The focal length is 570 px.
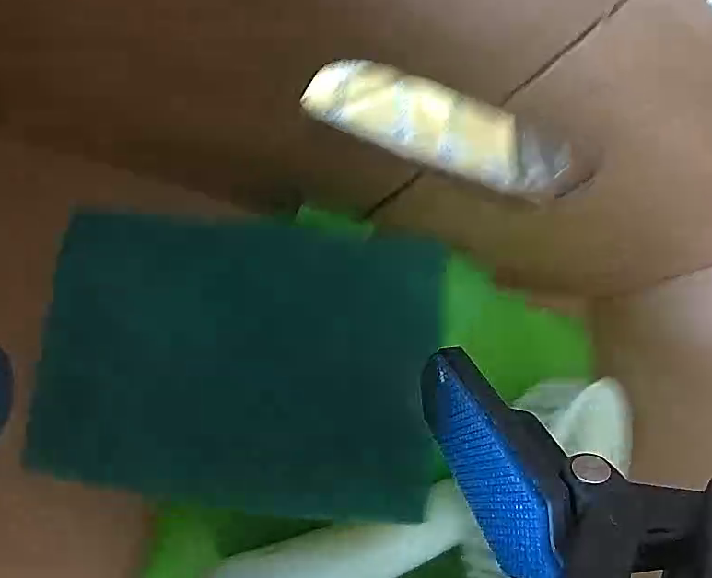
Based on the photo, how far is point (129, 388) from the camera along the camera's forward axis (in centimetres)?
13.9

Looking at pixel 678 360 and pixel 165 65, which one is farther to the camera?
pixel 678 360

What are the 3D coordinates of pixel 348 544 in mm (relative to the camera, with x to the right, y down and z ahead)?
(1, 75, 156)

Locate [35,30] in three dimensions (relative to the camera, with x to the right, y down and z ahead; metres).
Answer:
(-0.080, -0.065, 0.117)

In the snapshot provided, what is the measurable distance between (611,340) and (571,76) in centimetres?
15.6

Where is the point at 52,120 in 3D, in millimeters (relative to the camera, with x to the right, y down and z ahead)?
(-99, -54, 161)

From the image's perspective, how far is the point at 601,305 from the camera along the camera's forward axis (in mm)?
251

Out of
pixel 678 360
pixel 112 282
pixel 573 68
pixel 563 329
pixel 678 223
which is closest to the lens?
pixel 573 68

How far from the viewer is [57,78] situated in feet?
0.45

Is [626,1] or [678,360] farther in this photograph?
[678,360]

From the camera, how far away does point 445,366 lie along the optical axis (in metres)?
0.11

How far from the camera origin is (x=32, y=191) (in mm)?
174

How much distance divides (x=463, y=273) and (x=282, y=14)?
0.12 meters

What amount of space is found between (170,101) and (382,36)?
0.222 feet

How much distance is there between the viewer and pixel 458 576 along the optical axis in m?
0.19

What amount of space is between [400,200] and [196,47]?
8.8cm

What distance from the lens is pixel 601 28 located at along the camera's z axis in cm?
10.3

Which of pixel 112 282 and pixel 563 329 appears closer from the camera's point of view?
pixel 112 282

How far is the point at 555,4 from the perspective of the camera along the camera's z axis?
0.10 m

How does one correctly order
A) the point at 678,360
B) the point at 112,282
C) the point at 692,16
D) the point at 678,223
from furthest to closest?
1. the point at 678,360
2. the point at 678,223
3. the point at 112,282
4. the point at 692,16

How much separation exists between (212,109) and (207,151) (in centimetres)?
2.6

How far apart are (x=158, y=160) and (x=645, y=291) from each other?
0.21 m

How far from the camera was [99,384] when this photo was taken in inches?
5.42
